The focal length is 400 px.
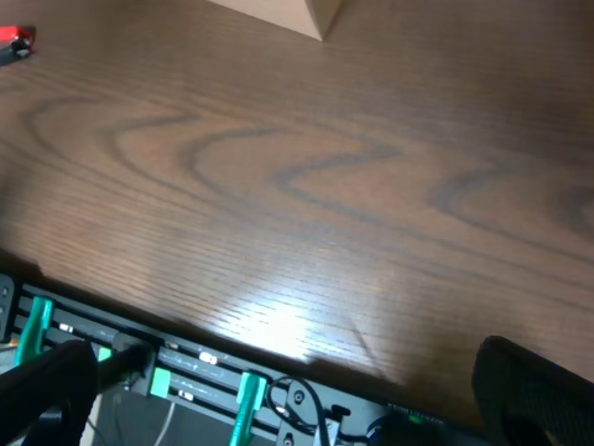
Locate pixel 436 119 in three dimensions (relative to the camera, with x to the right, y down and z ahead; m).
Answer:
(0.117, -0.087, 0.341)

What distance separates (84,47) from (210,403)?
0.387m

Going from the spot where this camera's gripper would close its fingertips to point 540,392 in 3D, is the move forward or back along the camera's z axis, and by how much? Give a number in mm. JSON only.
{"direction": "back", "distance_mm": 22}

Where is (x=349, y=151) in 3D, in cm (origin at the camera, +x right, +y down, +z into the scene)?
(4.6, -6.3, 35.6)

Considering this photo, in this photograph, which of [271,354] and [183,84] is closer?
[271,354]

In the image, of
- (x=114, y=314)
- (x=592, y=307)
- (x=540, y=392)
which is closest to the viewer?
(x=540, y=392)

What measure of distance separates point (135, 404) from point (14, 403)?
1.204 feet

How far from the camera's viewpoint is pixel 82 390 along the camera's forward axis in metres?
0.089

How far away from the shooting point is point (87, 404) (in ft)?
0.301

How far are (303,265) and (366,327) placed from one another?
0.076 metres

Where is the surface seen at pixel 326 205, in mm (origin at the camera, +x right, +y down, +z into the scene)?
(26, -16, 358)

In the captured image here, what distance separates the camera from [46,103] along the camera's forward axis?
0.428m

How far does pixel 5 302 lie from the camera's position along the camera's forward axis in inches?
15.55

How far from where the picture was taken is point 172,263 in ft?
1.276

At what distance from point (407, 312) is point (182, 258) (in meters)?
0.213

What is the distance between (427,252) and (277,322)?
145mm

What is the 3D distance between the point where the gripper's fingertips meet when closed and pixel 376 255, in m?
0.263

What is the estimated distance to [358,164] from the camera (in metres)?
0.354

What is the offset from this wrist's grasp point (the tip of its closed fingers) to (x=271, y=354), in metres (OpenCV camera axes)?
(-0.019, 0.085, 0.270)

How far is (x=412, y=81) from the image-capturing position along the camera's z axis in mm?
346

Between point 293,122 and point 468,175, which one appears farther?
point 293,122

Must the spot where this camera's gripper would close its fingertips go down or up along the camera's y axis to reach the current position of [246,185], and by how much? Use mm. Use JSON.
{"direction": "up", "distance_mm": 70}

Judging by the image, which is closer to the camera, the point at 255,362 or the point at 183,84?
the point at 255,362

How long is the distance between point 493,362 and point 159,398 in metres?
0.368

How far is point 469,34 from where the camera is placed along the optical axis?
33.8cm

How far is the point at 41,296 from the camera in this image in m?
0.397

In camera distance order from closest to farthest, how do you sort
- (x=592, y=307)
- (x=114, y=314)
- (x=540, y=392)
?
(x=540, y=392)
(x=592, y=307)
(x=114, y=314)
